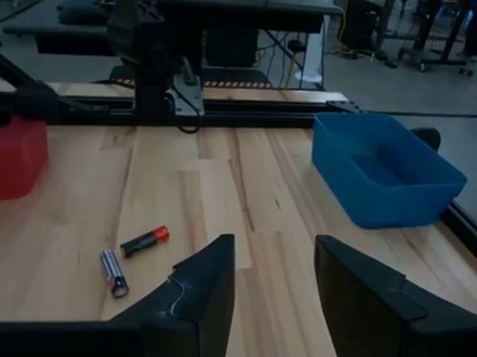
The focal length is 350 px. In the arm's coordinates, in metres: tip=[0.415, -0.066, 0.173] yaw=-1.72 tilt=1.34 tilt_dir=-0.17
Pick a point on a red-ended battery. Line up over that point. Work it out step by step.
Red-ended battery: at (144, 241)
Where the gripper would land: below the image
Error right in the image ≈ -0.091 m
Error up in the image ≈ 0.175 m
Image right, in the arm's axes = (cos(yaw), sin(yaw)) = (cos(-1.72), sin(-1.72)) = (-0.149, -0.989)
Image up, in the arm's axes = (-sin(yaw), cos(yaw)) = (0.989, -0.149)
Move = error right × image right + error up × image up = -0.091 × (-0.149, -0.989) + 0.175 × (0.989, -0.149) = (0.187, 0.064) m
Goal = tip + move = (0.415, -0.066) + (0.187, 0.064) = (0.602, -0.002) m
Distance to move = √(0.187² + 0.064²) = 0.198 m
Lined up before the move (within 0.02 m)? 0.198 ≥ 0.02, so no
